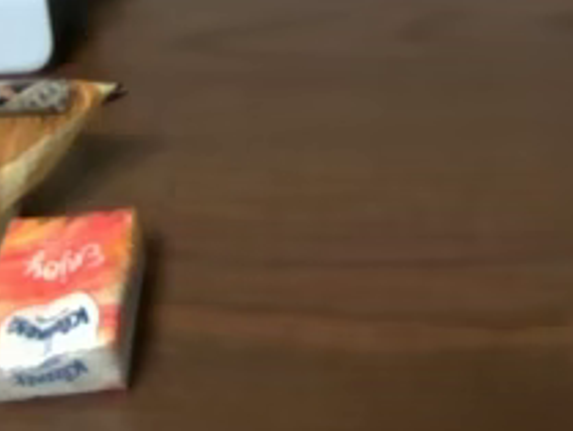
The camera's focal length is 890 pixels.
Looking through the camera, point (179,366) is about 32.7 centimeters away.
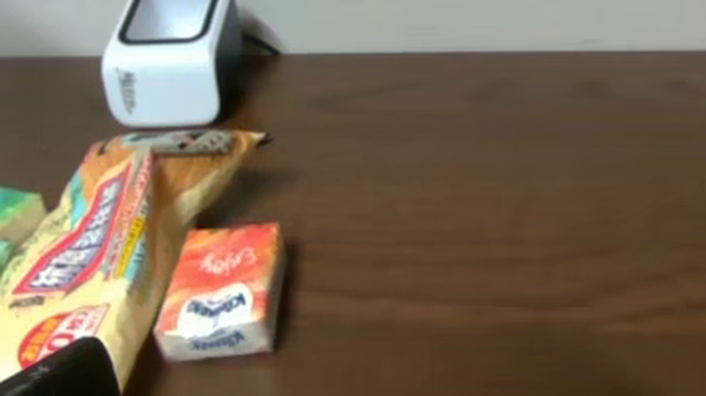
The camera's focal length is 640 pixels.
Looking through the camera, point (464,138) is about 46.3 centimeters away.
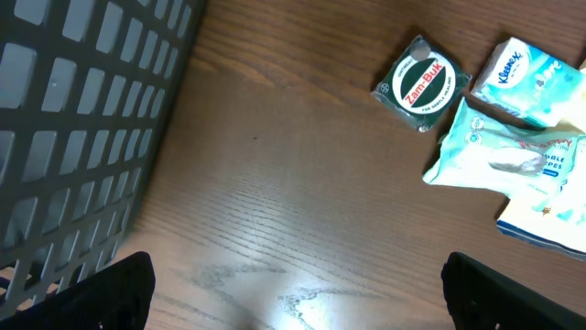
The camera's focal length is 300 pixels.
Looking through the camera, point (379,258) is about 30.7 centimeters away.
